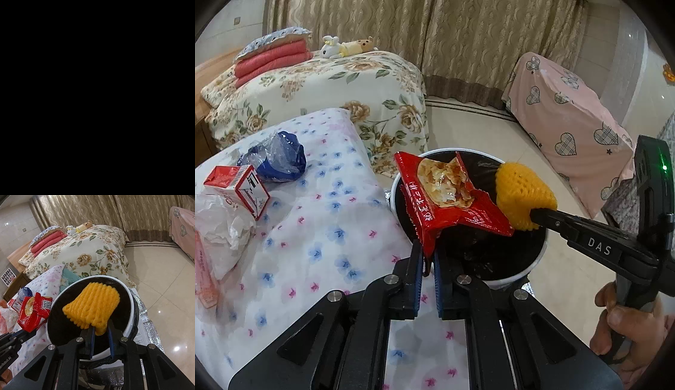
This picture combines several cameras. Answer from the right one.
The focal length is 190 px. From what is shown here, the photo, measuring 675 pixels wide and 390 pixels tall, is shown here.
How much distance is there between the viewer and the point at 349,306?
0.202 ft

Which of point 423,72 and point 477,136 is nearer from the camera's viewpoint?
point 477,136

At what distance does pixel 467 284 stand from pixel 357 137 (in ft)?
0.894

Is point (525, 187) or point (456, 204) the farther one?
point (525, 187)

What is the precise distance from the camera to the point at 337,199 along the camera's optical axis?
158 mm

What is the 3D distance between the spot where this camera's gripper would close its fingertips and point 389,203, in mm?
68

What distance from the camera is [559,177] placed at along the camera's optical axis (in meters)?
1.168

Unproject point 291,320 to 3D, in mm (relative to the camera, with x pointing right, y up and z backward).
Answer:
(-97, -88, -83)

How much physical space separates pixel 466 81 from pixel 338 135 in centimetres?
190.4

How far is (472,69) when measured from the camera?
5.043 ft

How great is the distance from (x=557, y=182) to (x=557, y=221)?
1327 millimetres

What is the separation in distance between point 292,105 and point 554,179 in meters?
1.688

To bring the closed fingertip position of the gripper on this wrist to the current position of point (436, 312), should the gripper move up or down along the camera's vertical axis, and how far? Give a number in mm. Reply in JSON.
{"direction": "down", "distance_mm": 45}

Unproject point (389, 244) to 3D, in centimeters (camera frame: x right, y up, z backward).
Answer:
(-2.9, -3.7, -14.0)

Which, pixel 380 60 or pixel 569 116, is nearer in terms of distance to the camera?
pixel 380 60

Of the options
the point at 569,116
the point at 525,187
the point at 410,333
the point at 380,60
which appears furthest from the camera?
the point at 569,116

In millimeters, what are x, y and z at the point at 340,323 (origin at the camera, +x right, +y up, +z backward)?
(-32, -47, -52)

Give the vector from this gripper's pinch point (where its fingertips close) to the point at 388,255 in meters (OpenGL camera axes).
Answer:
(-0.028, -0.009, -0.003)

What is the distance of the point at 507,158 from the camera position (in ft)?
3.907

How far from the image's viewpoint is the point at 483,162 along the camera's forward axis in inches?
10.93

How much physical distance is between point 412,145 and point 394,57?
60.6 centimetres

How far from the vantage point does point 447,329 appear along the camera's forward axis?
103mm

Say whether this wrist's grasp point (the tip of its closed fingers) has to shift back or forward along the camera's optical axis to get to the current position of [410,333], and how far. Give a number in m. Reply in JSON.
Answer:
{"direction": "back", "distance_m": 0.033}

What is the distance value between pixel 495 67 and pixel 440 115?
921mm

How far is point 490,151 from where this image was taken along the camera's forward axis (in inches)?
47.59

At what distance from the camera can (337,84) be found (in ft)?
2.042

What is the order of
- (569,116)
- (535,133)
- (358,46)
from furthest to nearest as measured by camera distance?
(535,133), (569,116), (358,46)
